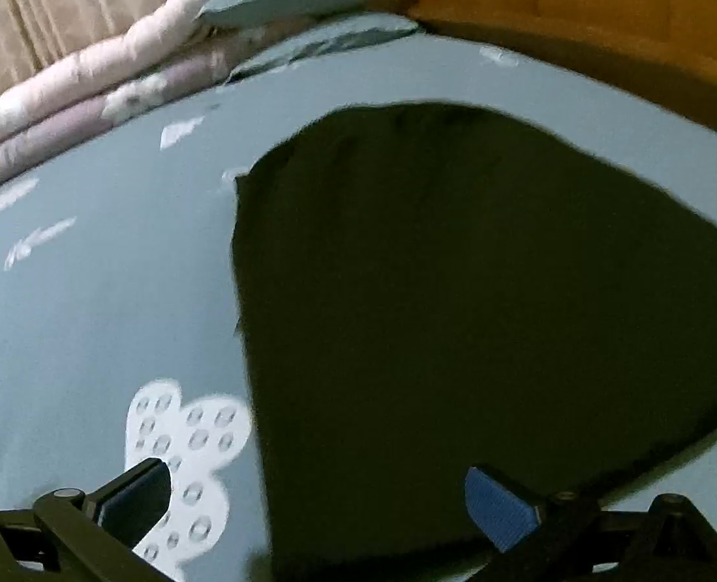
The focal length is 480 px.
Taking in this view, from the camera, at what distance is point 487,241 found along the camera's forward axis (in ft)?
0.75

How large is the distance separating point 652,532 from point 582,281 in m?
0.14

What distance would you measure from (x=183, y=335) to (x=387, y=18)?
3.181 ft

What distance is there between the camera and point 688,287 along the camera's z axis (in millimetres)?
179

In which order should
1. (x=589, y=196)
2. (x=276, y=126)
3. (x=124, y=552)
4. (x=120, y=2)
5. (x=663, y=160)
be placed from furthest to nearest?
(x=120, y=2)
(x=276, y=126)
(x=663, y=160)
(x=589, y=196)
(x=124, y=552)

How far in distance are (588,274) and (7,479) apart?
1.054 ft

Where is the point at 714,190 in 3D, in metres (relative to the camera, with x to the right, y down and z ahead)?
(0.257, -0.081, 0.275)

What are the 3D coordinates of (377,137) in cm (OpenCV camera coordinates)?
(1.5, -11.2, 33.8)

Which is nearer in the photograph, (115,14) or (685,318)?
(685,318)

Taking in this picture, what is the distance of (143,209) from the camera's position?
1.493 feet

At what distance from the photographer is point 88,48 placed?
3.008ft

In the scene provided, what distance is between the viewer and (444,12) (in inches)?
33.02

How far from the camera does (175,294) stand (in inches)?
12.20

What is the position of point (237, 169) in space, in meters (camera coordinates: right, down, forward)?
(-0.122, -0.127, 0.477)

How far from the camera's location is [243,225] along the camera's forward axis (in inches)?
11.59

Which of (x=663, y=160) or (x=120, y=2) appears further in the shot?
(x=120, y=2)

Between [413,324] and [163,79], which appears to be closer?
[413,324]

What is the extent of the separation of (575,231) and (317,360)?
5.50 inches

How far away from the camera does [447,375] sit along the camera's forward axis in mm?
182

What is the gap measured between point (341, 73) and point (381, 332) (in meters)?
0.67

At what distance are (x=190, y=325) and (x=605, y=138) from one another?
362 mm

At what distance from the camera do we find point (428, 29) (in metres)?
0.94

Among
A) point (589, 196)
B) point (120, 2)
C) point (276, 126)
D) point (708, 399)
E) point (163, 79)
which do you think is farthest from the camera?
point (120, 2)
